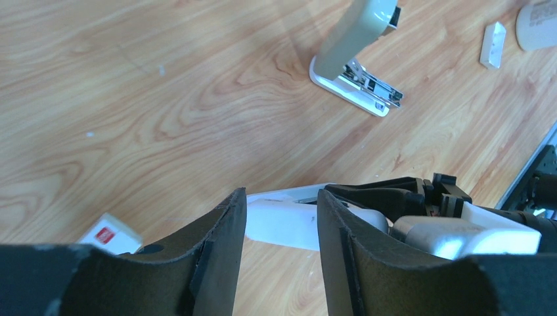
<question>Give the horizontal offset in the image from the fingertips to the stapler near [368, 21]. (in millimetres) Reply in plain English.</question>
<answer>The lateral shift required before the jaws line up with the stapler near [368, 21] is 48 mm to the right.</answer>
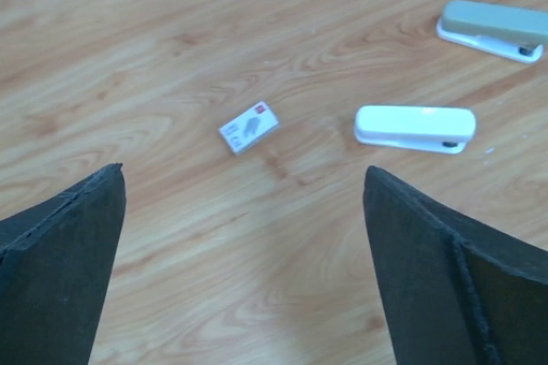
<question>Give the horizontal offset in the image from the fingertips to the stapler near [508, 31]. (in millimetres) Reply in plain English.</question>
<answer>The lateral shift required before the jaws line up with the stapler near [508, 31] is 255 mm to the right.</answer>
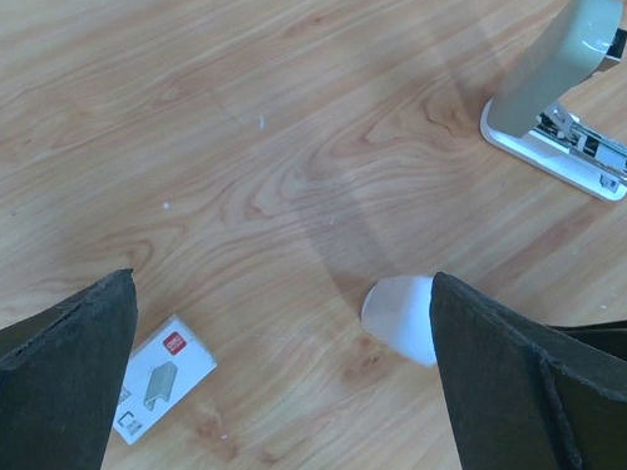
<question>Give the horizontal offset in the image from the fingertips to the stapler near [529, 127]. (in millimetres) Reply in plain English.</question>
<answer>The lateral shift required before the jaws line up with the stapler near [529, 127] is 124 mm to the right.</answer>
